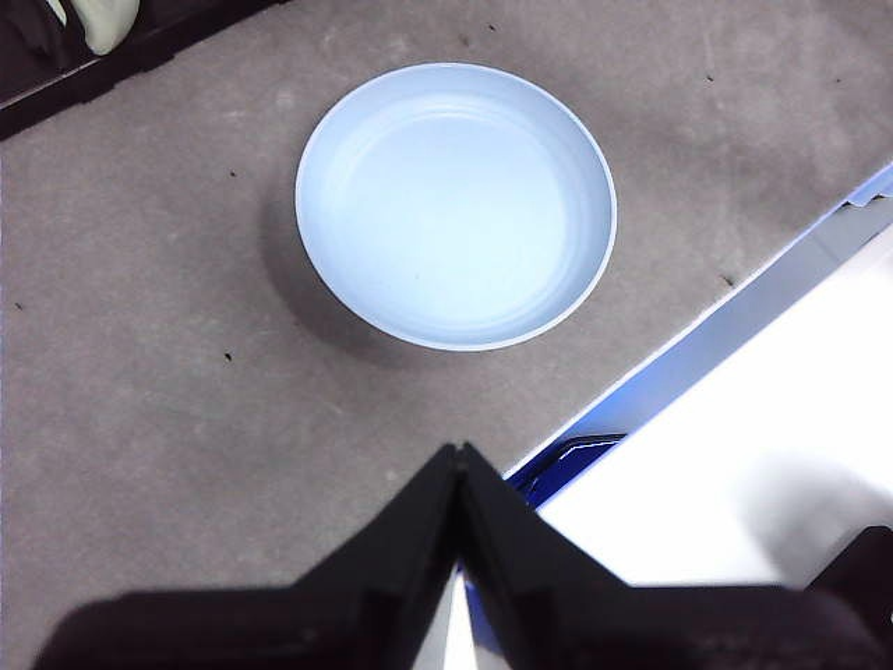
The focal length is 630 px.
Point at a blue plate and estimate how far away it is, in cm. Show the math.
Pixel: (455, 204)
Endpoints: (295, 207), (617, 207)
Size in pixels = 617 − 295 = 322 px
Real size ≈ 20.0 cm
Distance from the camera = focal length × real size / size in pixels = 630 × 20.0 / 322 = 39.1 cm
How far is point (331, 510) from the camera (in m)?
0.352
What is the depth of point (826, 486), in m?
0.379
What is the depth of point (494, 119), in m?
0.438
